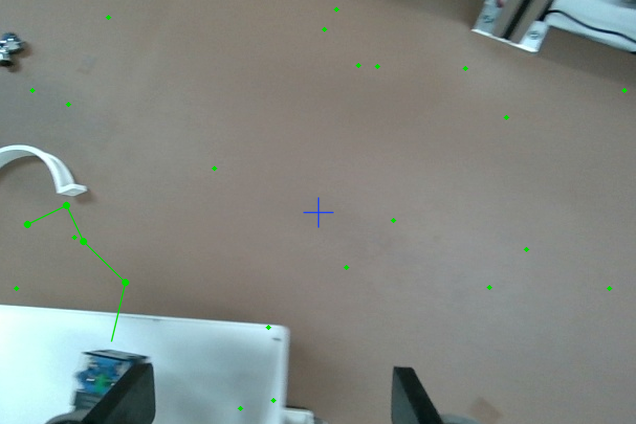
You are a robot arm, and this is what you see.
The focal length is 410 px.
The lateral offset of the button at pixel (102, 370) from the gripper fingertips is 0.122 m left.
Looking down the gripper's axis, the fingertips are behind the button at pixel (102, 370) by 0.100 m.
